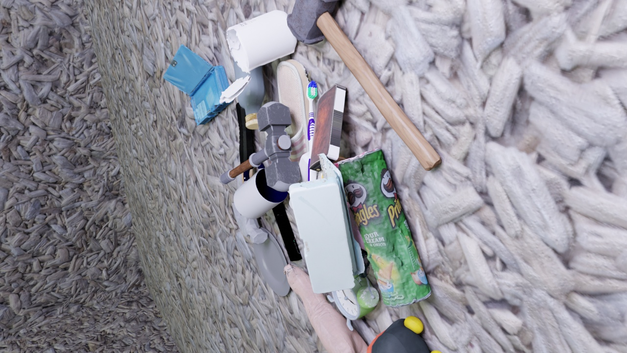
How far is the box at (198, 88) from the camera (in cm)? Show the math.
Edges: (177, 50), (221, 111)
Actual span across the view ≈ 18.7 cm
Span in pixels = √((221 − 177)² + (111 − 50)²) = 75 px
Focal length ≈ 450 px
Distance from the camera = focal length × actual span ÷ span in pixels = 450 × 18.7 ÷ 75 = 112.2 cm
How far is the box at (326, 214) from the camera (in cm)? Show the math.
Edges: (319, 154), (353, 287)
Actual span across the view ≈ 20.0 cm
Span in pixels = √((353 − 319)² + (287 − 154)²) = 137 px
Distance from the camera = focal length × actual span ÷ span in pixels = 450 × 20.0 ÷ 137 = 65.7 cm
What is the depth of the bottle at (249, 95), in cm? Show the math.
Edges: (234, 61), (257, 129)
Actual span across the view ≈ 13.7 cm
Span in pixels = √((257 − 234)² + (129 − 61)²) = 72 px
Distance from the camera = focal length × actual span ÷ span in pixels = 450 × 13.7 ÷ 72 = 85.6 cm
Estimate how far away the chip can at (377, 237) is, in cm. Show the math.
Edges: (357, 156), (410, 304)
Actual span across the view ≈ 22.6 cm
Span in pixels = √((410 − 357)² + (304 − 156)²) = 157 px
Distance from the camera = focal length × actual span ÷ span in pixels = 450 × 22.6 ÷ 157 = 64.8 cm
